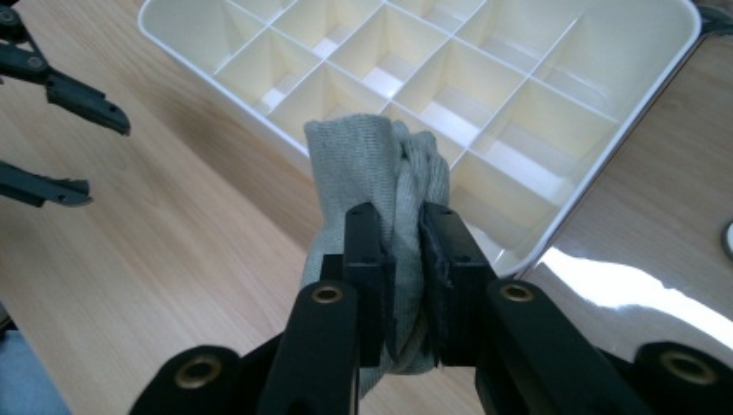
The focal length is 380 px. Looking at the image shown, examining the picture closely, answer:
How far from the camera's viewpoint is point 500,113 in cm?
23.2

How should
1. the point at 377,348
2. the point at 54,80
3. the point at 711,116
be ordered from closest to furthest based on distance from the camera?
the point at 377,348, the point at 54,80, the point at 711,116

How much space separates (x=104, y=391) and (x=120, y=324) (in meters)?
0.042

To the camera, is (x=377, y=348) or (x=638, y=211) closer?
(x=377, y=348)

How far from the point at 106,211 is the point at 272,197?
0.136 m

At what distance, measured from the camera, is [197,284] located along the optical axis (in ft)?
0.853

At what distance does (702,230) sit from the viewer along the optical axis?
22.7 cm

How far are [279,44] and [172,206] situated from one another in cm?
14.7

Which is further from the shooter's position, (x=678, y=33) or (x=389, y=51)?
(x=389, y=51)

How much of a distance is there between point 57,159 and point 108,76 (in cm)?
8.8

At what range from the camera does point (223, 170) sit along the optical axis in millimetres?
290

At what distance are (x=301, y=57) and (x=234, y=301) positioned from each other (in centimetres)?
17.9

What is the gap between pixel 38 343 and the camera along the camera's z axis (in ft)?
0.858

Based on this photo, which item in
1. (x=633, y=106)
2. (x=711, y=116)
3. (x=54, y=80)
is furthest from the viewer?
(x=711, y=116)

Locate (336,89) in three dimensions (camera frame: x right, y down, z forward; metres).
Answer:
(-0.022, -0.086, 0.273)

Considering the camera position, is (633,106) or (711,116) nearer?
(633,106)

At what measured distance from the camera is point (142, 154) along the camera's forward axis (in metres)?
0.306

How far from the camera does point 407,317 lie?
0.089 meters

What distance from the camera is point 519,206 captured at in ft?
0.731

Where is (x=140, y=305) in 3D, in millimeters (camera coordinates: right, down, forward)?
(-157, 69, 261)

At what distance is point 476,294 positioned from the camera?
7.2cm

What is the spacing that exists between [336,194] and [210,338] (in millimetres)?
192

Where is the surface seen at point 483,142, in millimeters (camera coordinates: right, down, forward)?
(75, -41, 241)
